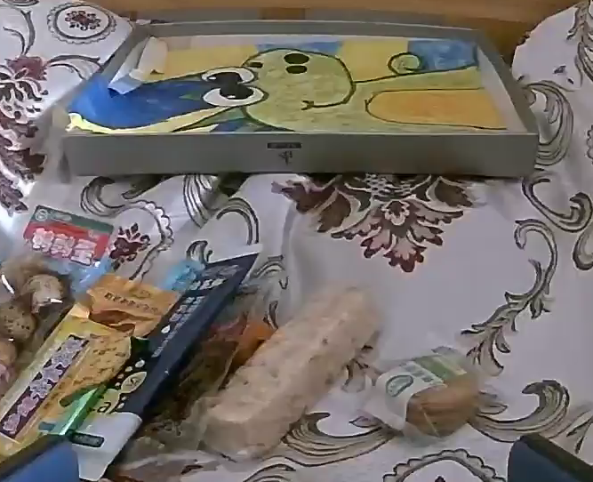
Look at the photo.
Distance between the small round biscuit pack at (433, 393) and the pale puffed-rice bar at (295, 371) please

approximately 70mm

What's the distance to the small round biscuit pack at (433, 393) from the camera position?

approximately 306mm

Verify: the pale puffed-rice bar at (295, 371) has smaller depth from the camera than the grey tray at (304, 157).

yes

